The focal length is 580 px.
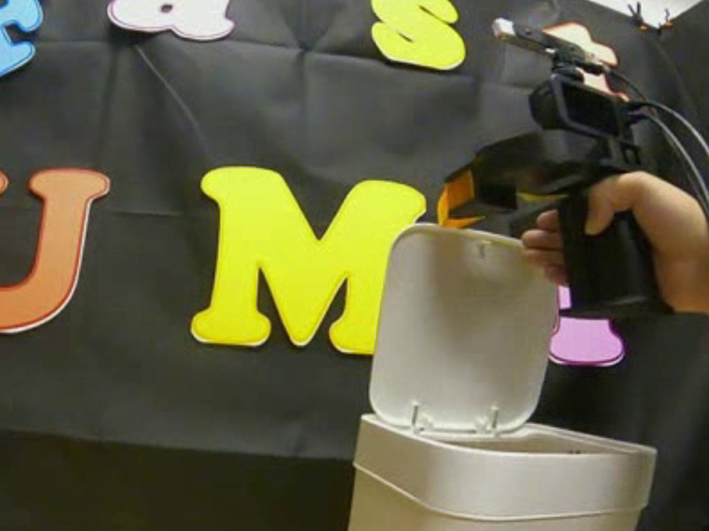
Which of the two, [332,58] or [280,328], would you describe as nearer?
[280,328]

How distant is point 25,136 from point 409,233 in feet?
1.946

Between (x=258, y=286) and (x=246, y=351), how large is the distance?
103 millimetres

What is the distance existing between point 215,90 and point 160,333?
43.8 cm

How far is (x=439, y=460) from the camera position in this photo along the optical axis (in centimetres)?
30.4

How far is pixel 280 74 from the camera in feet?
2.940

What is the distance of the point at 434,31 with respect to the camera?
1.048 meters

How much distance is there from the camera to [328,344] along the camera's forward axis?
0.785 meters

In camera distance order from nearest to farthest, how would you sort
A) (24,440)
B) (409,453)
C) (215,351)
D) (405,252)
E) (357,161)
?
(409,453) → (405,252) → (24,440) → (215,351) → (357,161)

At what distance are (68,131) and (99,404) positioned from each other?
0.460 meters

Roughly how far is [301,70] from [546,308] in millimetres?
614

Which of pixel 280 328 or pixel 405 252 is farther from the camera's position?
pixel 280 328

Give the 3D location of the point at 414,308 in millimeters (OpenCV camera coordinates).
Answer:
(51, 39, 486)

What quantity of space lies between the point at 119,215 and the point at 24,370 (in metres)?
0.280

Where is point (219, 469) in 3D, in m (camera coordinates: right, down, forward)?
(-0.161, 0.289, 0.658)

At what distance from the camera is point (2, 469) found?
57.9 cm

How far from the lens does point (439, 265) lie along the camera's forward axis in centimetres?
49.4

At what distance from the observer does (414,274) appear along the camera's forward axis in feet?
1.600

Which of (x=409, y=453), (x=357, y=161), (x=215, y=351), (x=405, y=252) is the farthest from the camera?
(x=357, y=161)

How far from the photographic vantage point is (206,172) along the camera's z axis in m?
0.802

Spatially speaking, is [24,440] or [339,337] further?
[339,337]

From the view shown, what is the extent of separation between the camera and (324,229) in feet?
2.750

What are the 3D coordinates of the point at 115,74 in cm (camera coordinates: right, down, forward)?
(-33.8, -35.7, 80.3)
